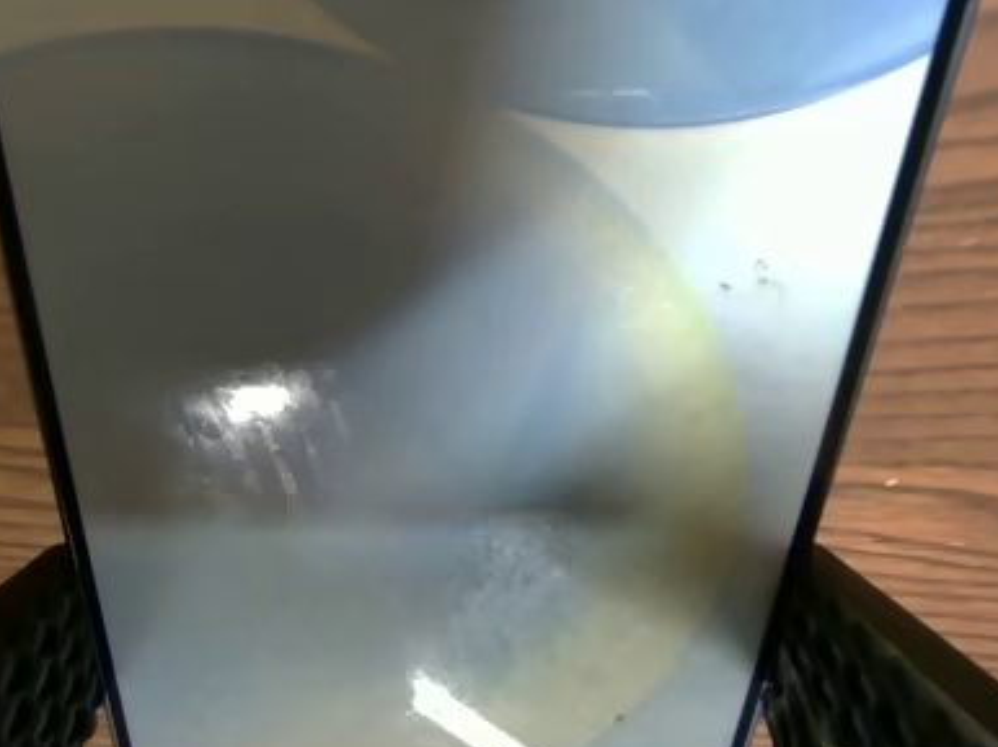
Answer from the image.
Prompt: how far left-right is the phone at (458, 275) relative to the hand
[meters] Leave out the unit. Positive means right.
Response: 0.005

Prompt: Which one, up or down in the camera frame, makes the tool point straight at the phone at (458, 275)?
Response: up

Prompt: What's the range from the camera to the phone at (458, 275) in meters? Leave out the unit.
Response: 0.070

